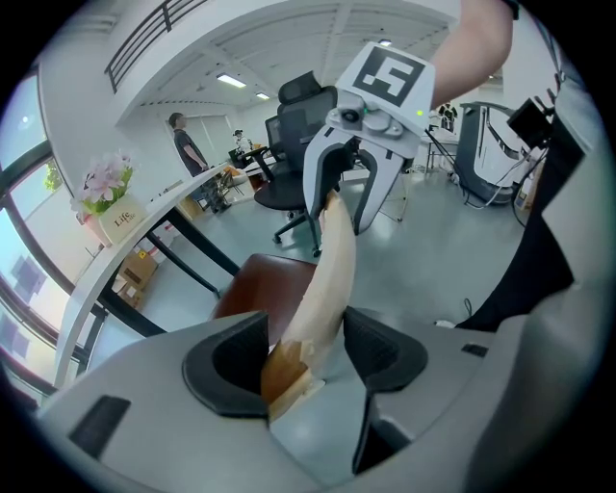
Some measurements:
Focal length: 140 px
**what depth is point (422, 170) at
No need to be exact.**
6 feet.

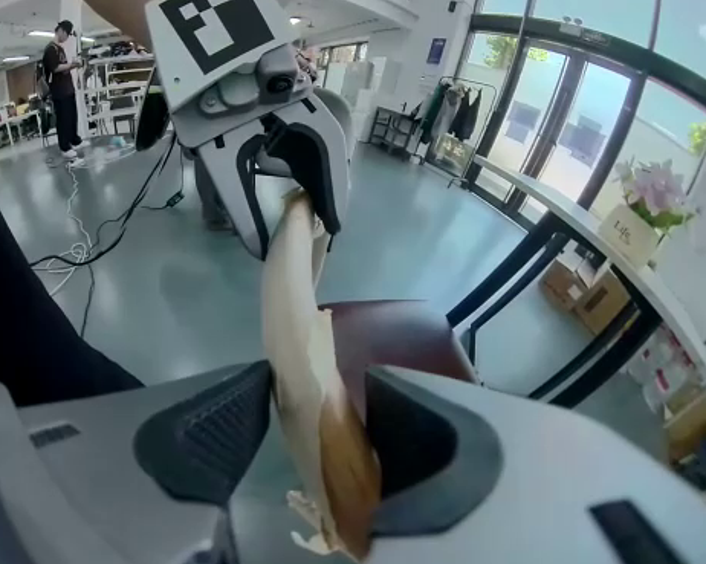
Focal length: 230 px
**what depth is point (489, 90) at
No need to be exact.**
8 feet.

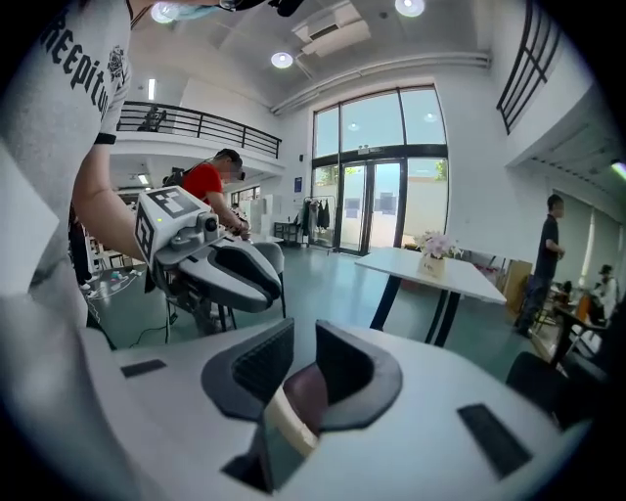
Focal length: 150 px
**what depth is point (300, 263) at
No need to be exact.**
10 feet.

